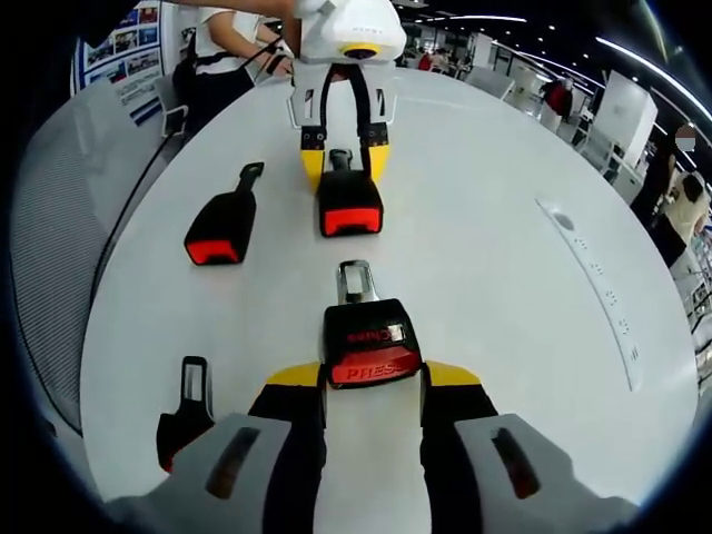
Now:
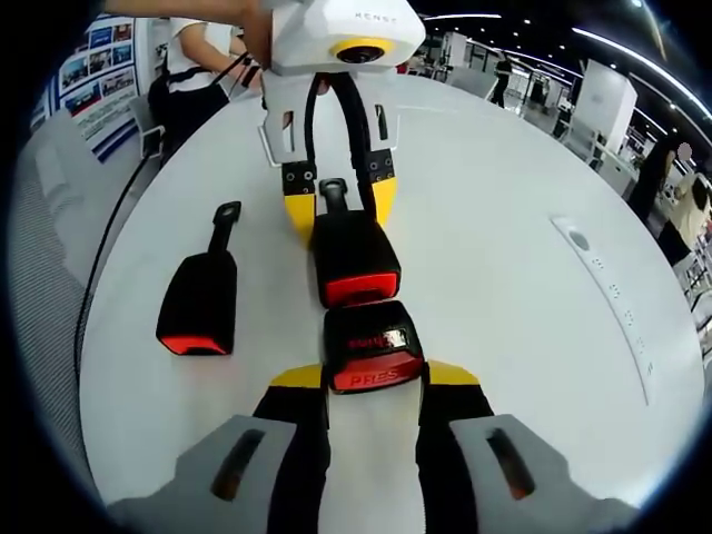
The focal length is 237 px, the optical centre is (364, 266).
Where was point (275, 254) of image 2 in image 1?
[288, 199]
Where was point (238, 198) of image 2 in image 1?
[262, 160]
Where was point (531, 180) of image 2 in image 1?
[524, 169]
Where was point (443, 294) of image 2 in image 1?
[419, 236]
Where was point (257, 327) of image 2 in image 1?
[266, 247]
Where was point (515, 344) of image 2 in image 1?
[482, 285]
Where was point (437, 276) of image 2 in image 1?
[417, 223]
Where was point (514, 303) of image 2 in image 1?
[485, 253]
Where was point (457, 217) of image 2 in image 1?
[443, 186]
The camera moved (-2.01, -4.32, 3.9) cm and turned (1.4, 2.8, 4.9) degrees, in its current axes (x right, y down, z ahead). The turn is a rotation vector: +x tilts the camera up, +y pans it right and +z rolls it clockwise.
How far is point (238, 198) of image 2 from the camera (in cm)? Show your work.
Match in image 1: (262, 160)
Lens distortion: too large to triangulate
Depth by eye: about 22.0 cm
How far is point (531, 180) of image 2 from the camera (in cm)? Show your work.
Match in image 1: (524, 169)
Lens distortion: too large to triangulate
Depth by eye: about 27.6 cm
